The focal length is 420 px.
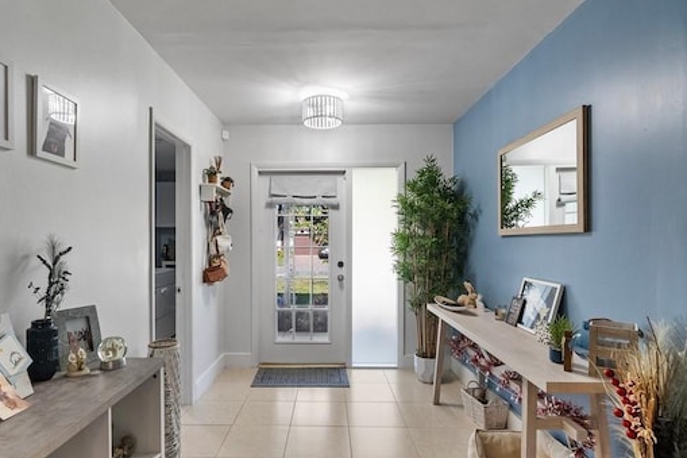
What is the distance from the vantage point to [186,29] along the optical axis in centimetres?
232

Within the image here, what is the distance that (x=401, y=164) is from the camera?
4315 mm

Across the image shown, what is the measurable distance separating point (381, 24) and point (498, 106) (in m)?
1.33

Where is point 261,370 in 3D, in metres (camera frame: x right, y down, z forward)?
(-0.84, 1.44, 4.09)

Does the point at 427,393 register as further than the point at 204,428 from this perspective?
Yes

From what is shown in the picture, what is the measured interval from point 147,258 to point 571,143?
2.43 meters

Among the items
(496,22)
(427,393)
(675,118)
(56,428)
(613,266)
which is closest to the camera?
(56,428)

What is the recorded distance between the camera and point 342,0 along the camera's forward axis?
210 cm

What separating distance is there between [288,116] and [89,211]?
2.43 m

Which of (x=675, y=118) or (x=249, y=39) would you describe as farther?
(x=249, y=39)

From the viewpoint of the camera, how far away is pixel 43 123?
149cm

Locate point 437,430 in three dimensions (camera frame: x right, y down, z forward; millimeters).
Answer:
(645, 1388, 2835)

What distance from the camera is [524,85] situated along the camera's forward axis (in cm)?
285

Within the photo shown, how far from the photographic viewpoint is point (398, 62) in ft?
9.32

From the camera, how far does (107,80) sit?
201cm

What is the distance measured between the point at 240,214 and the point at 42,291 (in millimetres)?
2758

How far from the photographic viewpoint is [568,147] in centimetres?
229

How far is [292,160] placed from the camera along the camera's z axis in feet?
14.0

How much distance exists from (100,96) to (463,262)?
3229 millimetres

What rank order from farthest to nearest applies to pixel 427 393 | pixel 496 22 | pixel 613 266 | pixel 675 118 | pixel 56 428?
pixel 427 393
pixel 496 22
pixel 613 266
pixel 675 118
pixel 56 428

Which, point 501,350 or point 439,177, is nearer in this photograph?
point 501,350

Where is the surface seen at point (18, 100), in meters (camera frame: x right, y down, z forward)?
(-1.14, -0.45, 1.40)

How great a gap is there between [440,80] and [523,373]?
2.22 metres
